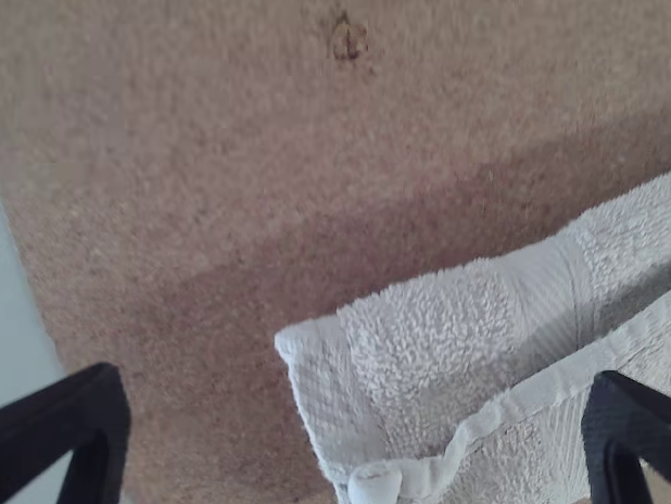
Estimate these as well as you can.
i need the depth for the spot at pixel x=4, y=66
a. 15.7 centimetres
b. 26.8 centimetres
c. 5.4 centimetres
d. 9.2 centimetres
a

Along the viewing direction, how far away is the spot at pixel x=545, y=140?
a. 17.2 centimetres
b. 8.3 centimetres
a

The spot at pixel x=258, y=252 is how far from the camera?
a. 11.6 centimetres
b. 17.4 centimetres
c. 26.1 centimetres
d. 7.7 centimetres
b

i need the depth for the spot at pixel x=465, y=133
a. 17.0 centimetres
b. 24.1 centimetres
a

How far back from the lens is the spot at pixel x=210, y=319?
a. 36.2 centimetres
b. 8.7 centimetres
c. 17.7 centimetres
c

dist the spot at pixel x=465, y=133 to the spot at pixel x=258, y=252?
a. 7.0 centimetres
b. 4.4 centimetres
c. 11.0 centimetres
d. 2.8 centimetres
a

distance from camera to the spot at pixel x=203, y=16?
a. 68.4 centimetres
b. 32.8 centimetres
c. 15.8 centimetres
c

